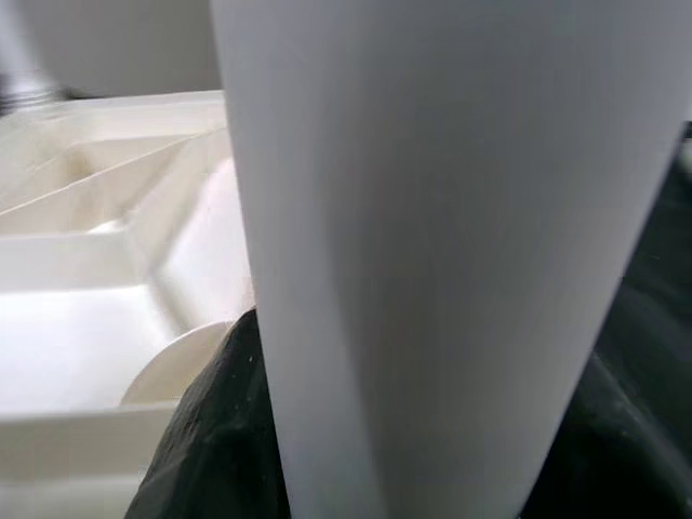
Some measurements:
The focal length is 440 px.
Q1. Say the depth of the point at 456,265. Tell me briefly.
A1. Roughly 5.5 centimeters from the viewpoint.

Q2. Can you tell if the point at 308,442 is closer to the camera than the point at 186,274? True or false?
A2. true

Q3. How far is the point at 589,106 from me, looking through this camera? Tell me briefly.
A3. Roughly 4.8 centimeters from the viewpoint.

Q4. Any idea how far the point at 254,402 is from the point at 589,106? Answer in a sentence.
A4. I'd say 5.5 centimeters.

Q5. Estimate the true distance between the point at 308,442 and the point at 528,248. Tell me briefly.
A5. Approximately 3.9 centimeters.

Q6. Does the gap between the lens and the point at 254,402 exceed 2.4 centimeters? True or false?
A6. true

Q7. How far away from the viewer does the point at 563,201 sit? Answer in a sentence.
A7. That's 5.2 centimeters.

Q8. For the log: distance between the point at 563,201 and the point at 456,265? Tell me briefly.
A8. Estimated: 1.5 centimeters.

